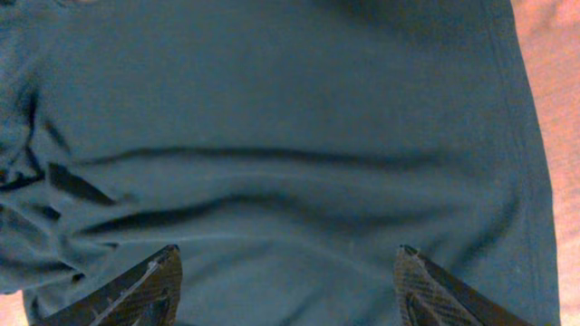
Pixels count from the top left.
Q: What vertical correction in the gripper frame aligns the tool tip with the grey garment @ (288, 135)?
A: down by 0.021 m
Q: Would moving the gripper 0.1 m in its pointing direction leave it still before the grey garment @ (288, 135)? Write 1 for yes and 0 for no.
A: 1
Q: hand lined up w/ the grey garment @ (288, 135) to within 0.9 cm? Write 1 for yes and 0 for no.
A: 0
